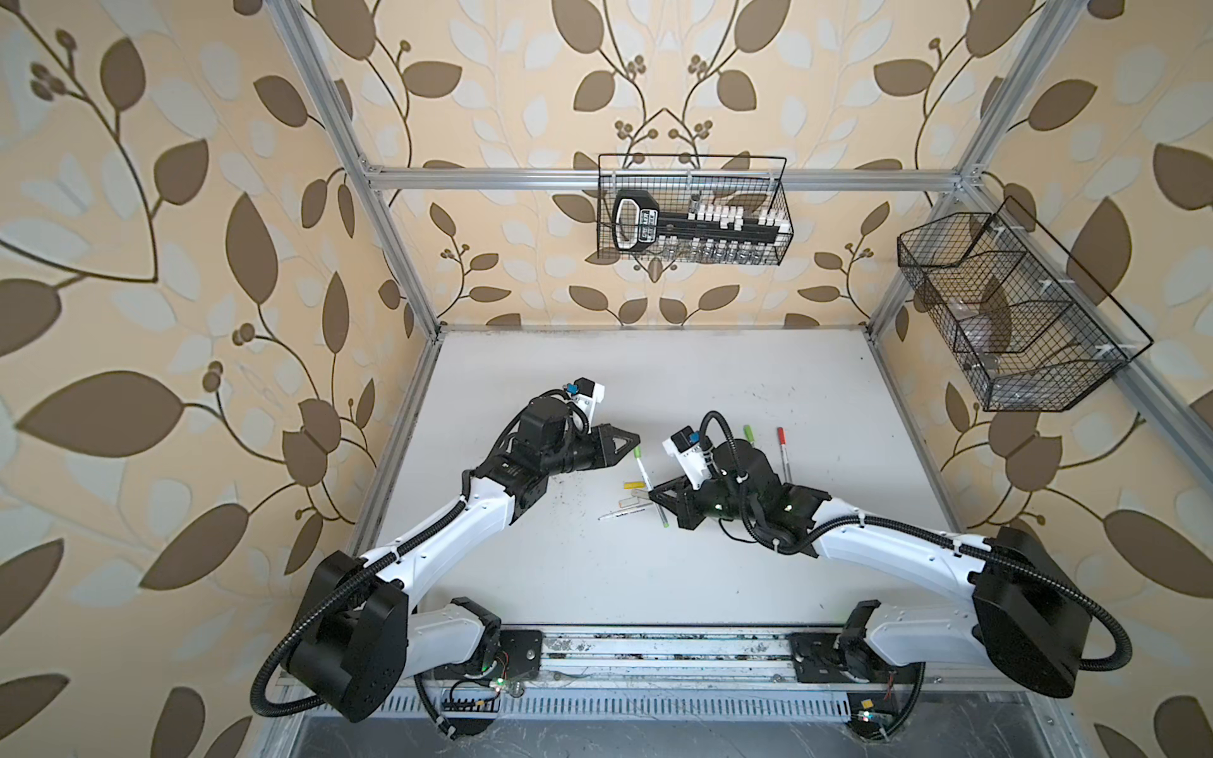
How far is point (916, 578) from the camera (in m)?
0.494
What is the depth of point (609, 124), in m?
0.886
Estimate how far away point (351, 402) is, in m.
0.941
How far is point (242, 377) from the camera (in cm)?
67.5
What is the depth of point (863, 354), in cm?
117.9
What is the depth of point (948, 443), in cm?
98.8
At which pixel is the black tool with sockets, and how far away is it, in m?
(639, 221), 0.856 m
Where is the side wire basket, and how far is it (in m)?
(990, 297), 0.827 m
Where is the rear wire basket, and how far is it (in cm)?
(654, 208), 83.8 cm
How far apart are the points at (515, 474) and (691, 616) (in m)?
0.422
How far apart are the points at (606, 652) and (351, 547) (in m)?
0.553
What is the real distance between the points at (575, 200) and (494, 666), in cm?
88.2
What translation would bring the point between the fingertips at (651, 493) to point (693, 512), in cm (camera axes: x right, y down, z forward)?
6.0, 0.8, -8.5
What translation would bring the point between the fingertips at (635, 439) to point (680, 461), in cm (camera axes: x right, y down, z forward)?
6.7, 2.4, -7.9
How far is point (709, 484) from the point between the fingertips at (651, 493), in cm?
12.4
